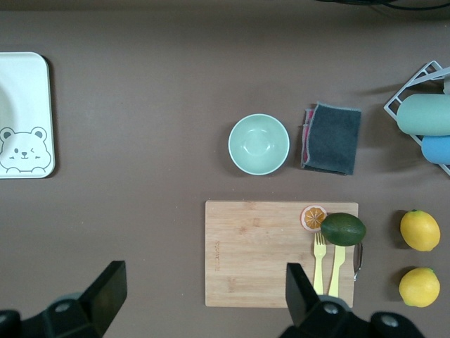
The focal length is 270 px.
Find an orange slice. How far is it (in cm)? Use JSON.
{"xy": [313, 215], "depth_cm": 57.7}
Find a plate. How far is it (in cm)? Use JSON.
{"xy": [27, 149], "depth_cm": 59.0}
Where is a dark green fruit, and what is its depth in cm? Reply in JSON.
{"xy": [342, 229], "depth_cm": 52.5}
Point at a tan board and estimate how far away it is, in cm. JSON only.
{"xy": [254, 237], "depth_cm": 58.7}
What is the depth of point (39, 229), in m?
0.609
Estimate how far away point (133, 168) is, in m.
0.594
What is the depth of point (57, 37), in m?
0.574
